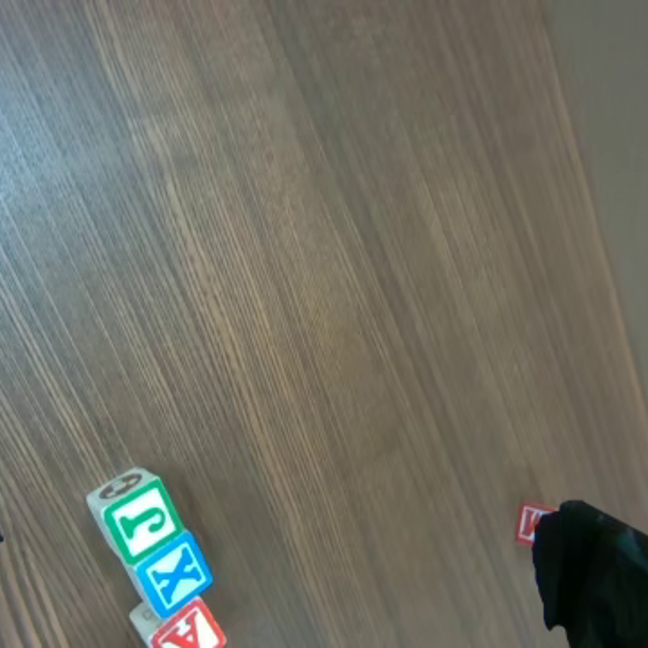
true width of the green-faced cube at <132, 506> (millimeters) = 32
